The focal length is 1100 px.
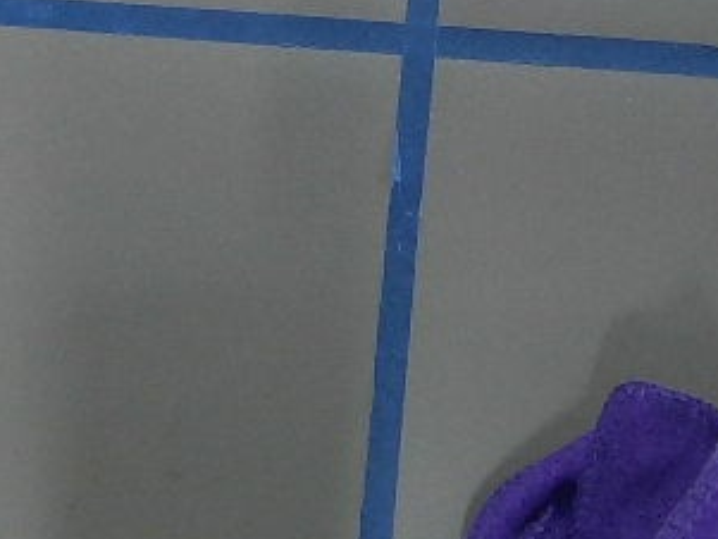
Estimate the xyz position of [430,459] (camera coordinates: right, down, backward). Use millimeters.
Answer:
(22, 57, -338)

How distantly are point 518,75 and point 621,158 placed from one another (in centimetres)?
4.0

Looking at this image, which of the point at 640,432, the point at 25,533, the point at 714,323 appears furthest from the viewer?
the point at 25,533

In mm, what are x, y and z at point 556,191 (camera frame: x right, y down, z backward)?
(60, -23, -332)

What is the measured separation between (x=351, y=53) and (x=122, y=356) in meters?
0.117

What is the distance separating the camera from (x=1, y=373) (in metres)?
0.351

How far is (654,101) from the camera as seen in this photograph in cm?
32.8

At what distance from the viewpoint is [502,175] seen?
33.3 cm

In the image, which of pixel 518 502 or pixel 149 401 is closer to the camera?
pixel 518 502

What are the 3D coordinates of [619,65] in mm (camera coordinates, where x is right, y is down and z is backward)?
(79, -62, -329)

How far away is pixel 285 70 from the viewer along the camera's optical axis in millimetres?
339

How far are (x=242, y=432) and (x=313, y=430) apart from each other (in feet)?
0.072

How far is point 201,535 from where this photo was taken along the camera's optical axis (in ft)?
1.134

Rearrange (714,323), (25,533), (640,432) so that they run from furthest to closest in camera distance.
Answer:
(25,533)
(714,323)
(640,432)

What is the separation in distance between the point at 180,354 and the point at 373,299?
0.062 metres

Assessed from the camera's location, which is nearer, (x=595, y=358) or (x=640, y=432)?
(x=640, y=432)

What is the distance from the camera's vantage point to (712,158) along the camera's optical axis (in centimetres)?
32.7

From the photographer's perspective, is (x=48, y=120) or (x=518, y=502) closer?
(x=518, y=502)

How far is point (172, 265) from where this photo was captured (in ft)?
1.130

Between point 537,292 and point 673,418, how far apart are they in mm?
56

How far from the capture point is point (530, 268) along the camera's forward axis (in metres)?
0.333

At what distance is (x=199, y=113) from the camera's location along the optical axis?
34.2 centimetres

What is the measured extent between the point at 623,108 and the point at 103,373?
17.9 cm
